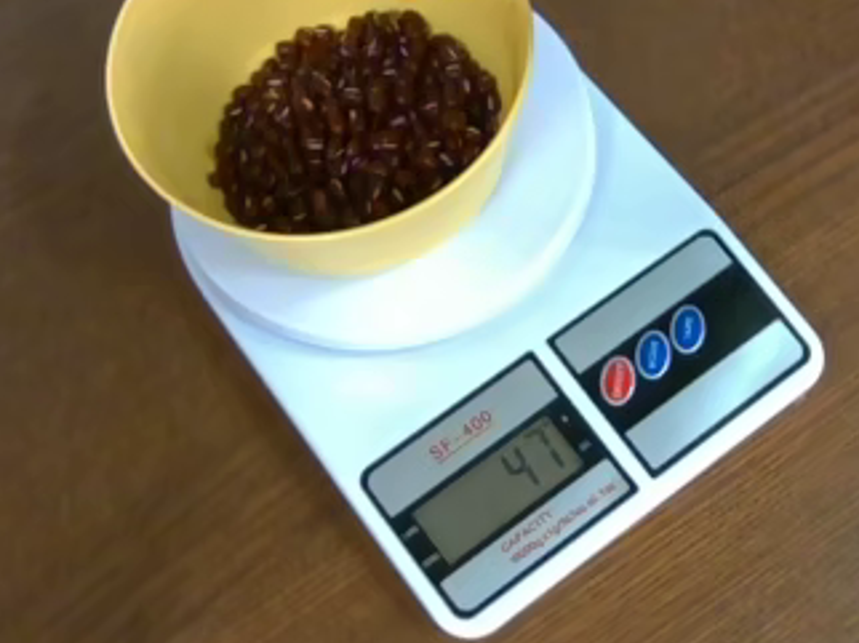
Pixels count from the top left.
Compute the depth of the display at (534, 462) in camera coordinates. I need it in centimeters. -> About 27 cm
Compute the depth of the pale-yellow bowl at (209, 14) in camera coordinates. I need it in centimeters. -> About 26 cm
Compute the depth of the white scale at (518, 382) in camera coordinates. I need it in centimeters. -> About 28 cm
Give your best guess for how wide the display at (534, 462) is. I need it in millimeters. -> About 20 mm
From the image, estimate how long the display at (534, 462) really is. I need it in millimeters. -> About 52 mm
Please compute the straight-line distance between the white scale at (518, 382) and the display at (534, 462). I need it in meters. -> About 0.03 m
